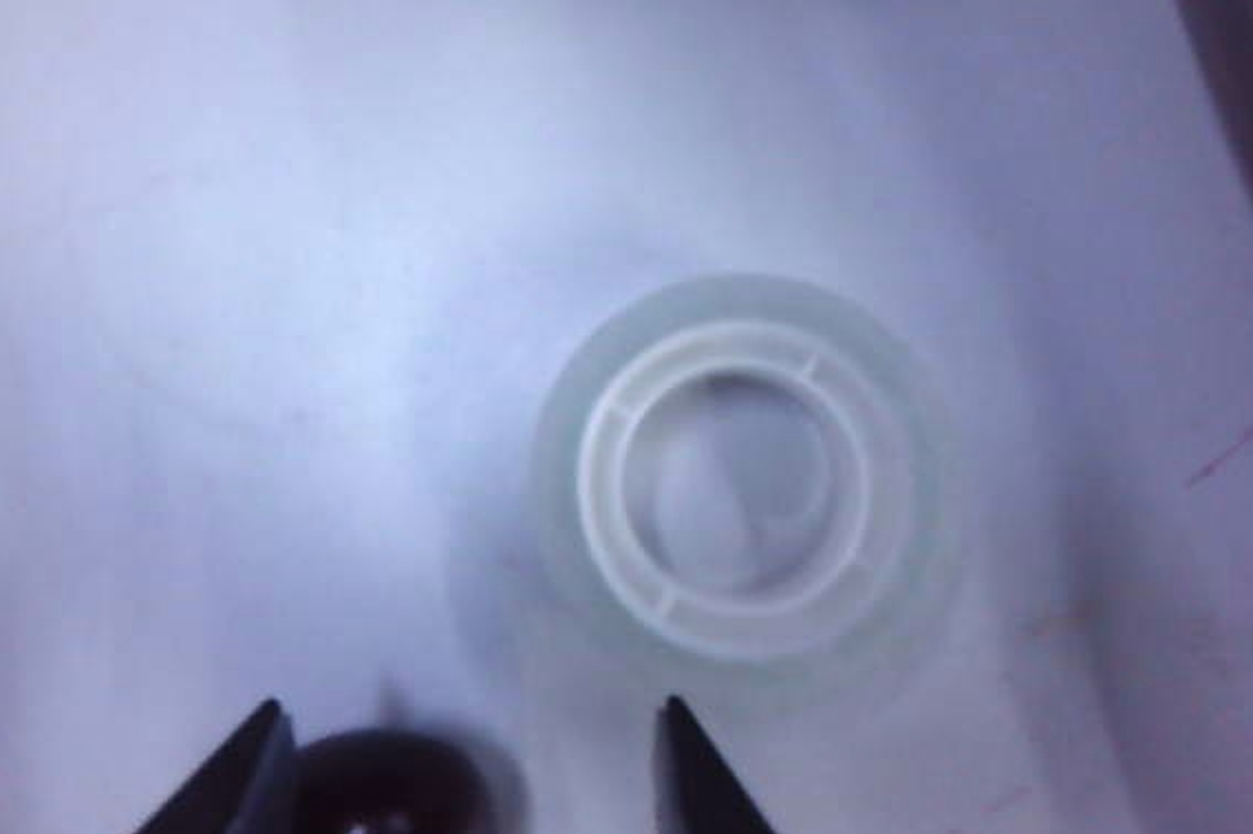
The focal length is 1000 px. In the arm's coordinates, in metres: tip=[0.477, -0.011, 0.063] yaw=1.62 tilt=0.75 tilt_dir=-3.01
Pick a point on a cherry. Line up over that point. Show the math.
Cherry: at (387, 799)
Where the gripper would land: (517, 661)
Error right in the picture ≈ -0.013 m
Error up in the picture ≈ -0.013 m
Picture right, in the arm's axes = (cos(yaw), sin(yaw)) = (cos(1.62), sin(1.62)) = (-0.049, 0.999)
Picture up, in the arm's axes = (-sin(yaw), cos(yaw)) = (-0.999, -0.049)
Move = error right × picture right + error up × picture up = -0.013 × (-0.049, 0.999) + (-0.013) × (-0.999, -0.049) = (0.014, -0.012) m
Target = tip + move = (0.477, -0.011) + (0.014, -0.012) = (0.491, -0.023) m
Distance to move = √(0.014² + (-0.012)²) = 0.018 m
Lined up to begin with (within 0.02 m)? 0.018 < 0.02, so yes
